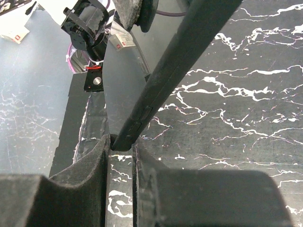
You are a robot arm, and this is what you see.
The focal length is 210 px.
For the surface at column 33, row 13 versus the cased phone located at column 173, row 61, closer to the camera is the cased phone located at column 173, row 61.
Comparing the surface at column 205, row 125 with the surface at column 142, row 29, the object at greater depth is the surface at column 205, row 125.
From the viewpoint, the surface at column 101, row 103 is farther than the surface at column 152, row 161 by approximately 34.9 cm.
The surface at column 268, row 37 lies at roughly 40.8 cm from the camera.
